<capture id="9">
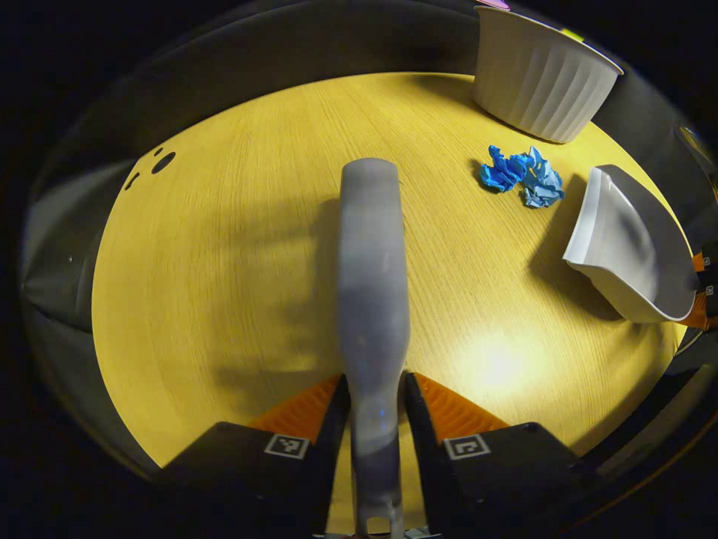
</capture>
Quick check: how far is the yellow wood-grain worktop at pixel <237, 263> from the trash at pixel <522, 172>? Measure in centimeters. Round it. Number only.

25

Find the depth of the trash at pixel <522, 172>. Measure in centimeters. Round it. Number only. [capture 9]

15

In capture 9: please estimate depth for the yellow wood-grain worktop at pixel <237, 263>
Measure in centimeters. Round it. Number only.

17

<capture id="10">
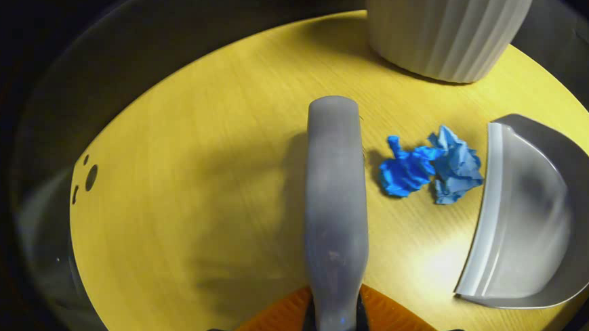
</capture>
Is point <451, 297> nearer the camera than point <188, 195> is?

yes

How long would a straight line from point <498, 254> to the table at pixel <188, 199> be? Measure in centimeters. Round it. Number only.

30

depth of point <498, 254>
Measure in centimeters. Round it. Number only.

11

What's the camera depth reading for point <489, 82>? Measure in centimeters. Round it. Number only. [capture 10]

19

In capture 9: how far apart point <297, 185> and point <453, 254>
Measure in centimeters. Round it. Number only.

15

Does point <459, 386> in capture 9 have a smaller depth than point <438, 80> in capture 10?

yes

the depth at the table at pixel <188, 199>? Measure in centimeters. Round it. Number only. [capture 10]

20

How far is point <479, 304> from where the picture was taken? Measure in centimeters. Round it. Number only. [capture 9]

15

